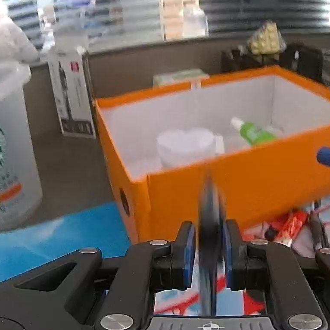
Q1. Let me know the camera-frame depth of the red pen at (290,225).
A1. 31 cm, roughly.

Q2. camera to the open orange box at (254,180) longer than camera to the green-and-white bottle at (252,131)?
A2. no

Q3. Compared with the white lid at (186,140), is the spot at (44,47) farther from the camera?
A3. yes

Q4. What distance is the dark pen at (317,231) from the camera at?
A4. About 30 cm from the camera.

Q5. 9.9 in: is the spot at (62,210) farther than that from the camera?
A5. yes

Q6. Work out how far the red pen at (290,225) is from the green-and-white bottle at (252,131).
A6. Somewhere around 16 cm.

